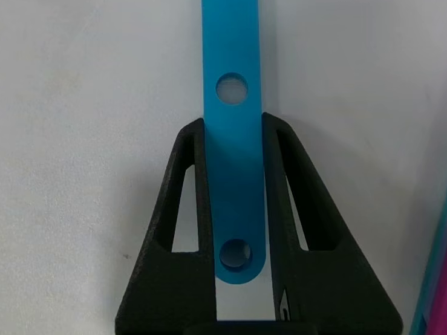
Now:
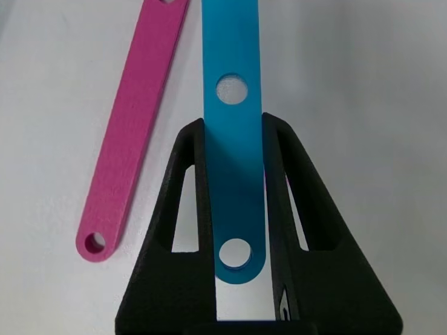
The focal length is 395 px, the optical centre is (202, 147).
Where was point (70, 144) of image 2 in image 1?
out of view
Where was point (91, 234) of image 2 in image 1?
out of view
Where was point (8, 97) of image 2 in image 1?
out of view
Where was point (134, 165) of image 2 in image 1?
out of view
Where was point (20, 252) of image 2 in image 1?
out of view
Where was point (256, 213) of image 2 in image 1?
on the gripper
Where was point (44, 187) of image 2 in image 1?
out of view
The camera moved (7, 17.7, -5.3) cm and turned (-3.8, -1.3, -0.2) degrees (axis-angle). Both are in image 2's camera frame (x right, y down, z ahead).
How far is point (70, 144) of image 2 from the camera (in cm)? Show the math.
Match in image 1: out of view, so can't triangulate
Estimated depth ≈ 17.7 cm
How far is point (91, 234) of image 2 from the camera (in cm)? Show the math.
Match in image 1: out of view, so can't triangulate
Estimated depth ≈ 17.3 cm
